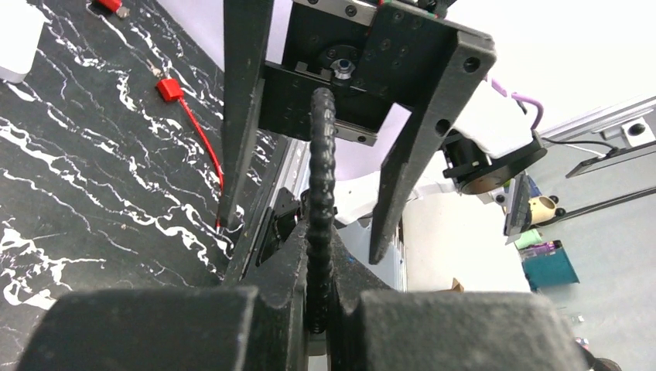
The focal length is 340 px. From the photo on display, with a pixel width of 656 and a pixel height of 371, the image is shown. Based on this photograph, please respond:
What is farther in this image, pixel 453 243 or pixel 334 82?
pixel 453 243

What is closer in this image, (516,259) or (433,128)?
(433,128)

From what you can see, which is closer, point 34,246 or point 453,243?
point 34,246

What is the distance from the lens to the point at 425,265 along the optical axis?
9.320ft

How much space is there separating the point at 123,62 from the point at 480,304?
61.1cm

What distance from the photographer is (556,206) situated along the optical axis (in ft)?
8.598

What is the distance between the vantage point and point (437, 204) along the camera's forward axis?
3219 millimetres

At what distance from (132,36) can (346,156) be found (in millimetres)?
533

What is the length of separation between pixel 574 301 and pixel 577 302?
0.018 metres

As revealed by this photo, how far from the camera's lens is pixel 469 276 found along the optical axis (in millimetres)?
2535

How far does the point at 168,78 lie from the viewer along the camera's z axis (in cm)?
57.0

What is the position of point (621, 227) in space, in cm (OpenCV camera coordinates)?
(211.6, 27.5, 233.0)

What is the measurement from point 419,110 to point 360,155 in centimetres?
70.1

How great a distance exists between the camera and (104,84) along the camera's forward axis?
469 millimetres

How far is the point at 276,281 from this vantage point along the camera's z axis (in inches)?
3.18

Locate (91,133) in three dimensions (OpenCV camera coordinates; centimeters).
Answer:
(-29.9, -7.2, 42.9)

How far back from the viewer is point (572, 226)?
2.533 m

